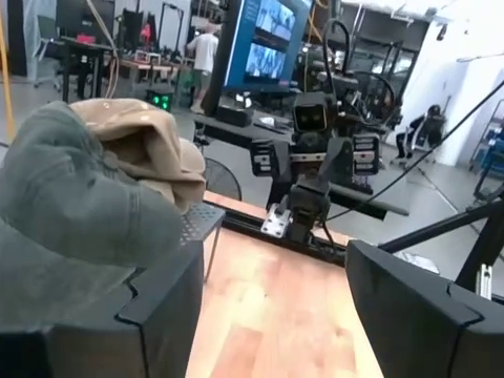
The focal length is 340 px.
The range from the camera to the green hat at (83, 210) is 29cm.
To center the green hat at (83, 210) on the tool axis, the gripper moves 15cm to the left and 6cm down.
